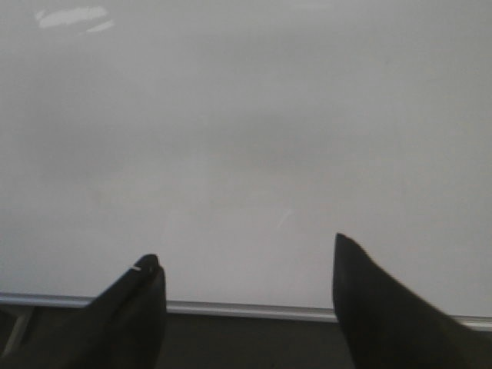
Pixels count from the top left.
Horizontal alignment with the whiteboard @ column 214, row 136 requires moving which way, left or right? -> left
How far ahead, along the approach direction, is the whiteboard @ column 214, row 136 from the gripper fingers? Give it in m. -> 0.254
